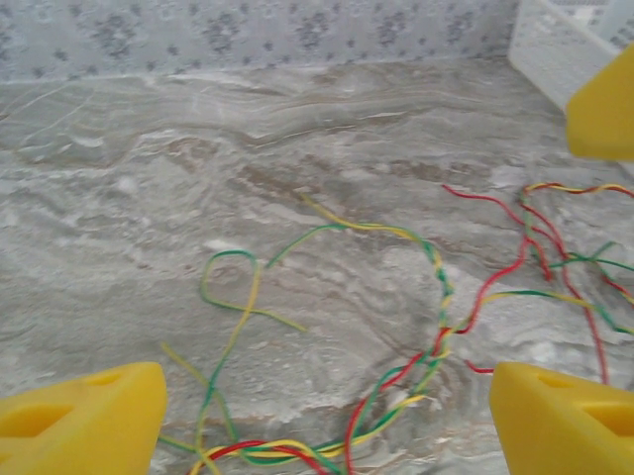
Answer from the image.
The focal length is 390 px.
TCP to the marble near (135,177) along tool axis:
271 mm.
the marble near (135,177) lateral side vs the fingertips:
Left.
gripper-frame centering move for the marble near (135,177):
Left by 174 mm / down by 30 mm.
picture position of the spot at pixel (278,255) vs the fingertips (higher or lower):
Higher.
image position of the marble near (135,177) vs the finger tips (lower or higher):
Higher.
